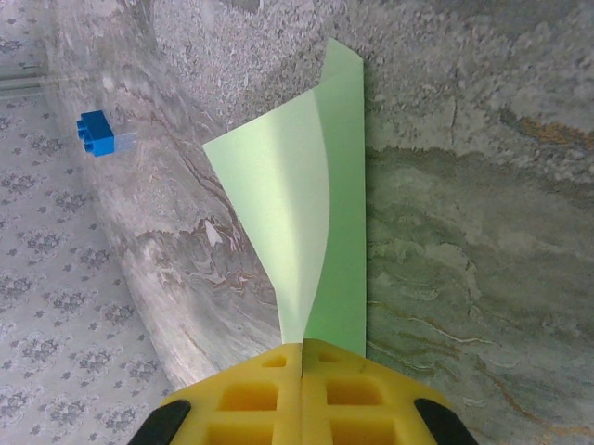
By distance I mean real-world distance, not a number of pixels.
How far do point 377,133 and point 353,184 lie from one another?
0.054ft

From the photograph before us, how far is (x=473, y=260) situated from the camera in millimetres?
94

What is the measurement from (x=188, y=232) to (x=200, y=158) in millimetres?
82

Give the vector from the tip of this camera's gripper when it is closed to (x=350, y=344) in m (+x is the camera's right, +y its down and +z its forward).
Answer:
(0.019, 0.010, 0.043)

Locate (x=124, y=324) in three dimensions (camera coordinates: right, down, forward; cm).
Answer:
(-32.6, 19.2, 67.7)

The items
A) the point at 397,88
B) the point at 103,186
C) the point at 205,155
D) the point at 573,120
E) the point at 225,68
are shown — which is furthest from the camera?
the point at 103,186

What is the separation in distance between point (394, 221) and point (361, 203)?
1.2 cm

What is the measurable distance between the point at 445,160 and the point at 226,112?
0.109 meters

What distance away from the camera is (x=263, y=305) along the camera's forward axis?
21.0 centimetres

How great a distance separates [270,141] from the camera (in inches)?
5.27

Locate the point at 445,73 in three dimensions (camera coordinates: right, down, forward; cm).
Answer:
(3.4, -3.4, 8.3)

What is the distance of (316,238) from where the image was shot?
0.410 feet

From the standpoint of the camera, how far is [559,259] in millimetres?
77

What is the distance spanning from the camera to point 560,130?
69 mm

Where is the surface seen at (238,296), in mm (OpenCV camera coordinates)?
(-39, 48, 237)

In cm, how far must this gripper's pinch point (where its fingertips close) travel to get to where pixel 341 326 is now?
3.9

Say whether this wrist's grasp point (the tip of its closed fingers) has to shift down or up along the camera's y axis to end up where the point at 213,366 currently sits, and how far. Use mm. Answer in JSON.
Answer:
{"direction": "down", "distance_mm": 109}

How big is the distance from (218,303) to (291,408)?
0.225m

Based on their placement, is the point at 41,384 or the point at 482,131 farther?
the point at 41,384

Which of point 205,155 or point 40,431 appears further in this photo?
point 40,431

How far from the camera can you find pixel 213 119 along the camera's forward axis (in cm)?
17.9

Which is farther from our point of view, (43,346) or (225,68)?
(43,346)

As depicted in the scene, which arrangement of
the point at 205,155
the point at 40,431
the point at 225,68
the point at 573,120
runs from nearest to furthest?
the point at 573,120
the point at 225,68
the point at 205,155
the point at 40,431

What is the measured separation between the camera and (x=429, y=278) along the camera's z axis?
0.352 feet

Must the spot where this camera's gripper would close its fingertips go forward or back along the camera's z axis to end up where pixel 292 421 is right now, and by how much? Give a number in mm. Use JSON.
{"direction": "back", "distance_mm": 35}

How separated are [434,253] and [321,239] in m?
0.037

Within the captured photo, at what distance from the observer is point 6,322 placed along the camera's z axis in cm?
59.2
